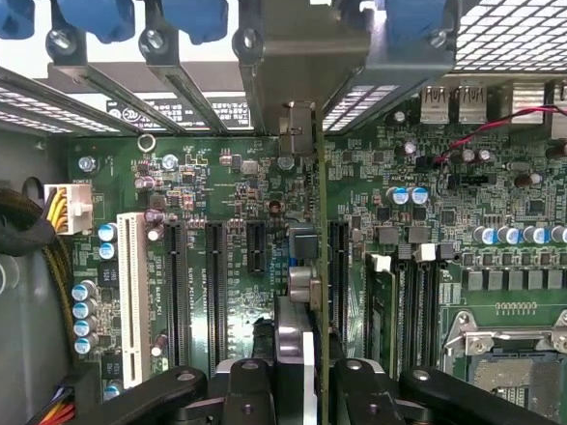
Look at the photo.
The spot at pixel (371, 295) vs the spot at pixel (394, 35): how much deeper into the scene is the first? about 11.1 centimeters
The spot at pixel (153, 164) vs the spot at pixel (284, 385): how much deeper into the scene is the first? about 8.0 centimeters
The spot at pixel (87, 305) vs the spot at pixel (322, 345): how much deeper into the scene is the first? about 7.2 centimeters
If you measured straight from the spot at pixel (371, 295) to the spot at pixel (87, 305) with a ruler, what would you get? about 14.1 centimeters
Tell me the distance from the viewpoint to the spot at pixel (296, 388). about 10.9 centimeters
